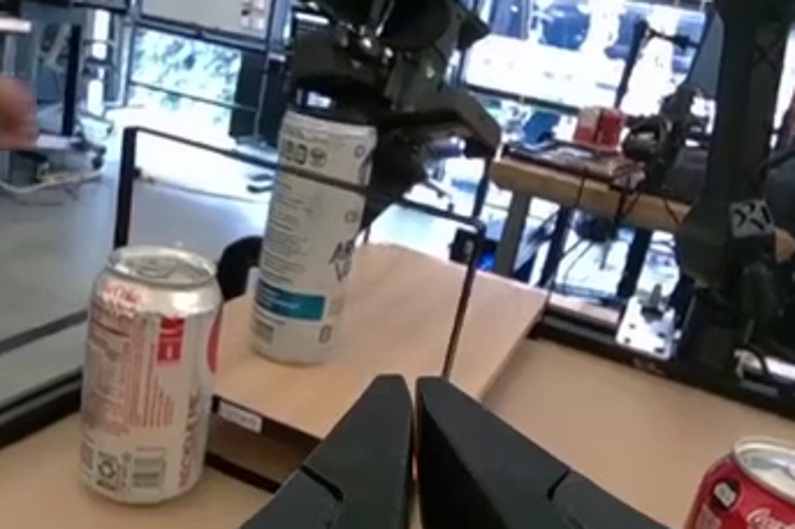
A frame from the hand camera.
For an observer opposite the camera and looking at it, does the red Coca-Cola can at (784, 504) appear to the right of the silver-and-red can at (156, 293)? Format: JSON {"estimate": "no"}
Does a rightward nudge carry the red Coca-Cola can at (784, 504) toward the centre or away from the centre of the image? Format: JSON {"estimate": "away from the centre"}
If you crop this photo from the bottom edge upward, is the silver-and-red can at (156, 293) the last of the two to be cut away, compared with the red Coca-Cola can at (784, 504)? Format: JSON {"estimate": "yes"}
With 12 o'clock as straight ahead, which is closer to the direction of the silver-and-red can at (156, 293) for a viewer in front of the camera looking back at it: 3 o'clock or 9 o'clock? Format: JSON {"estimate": "3 o'clock"}
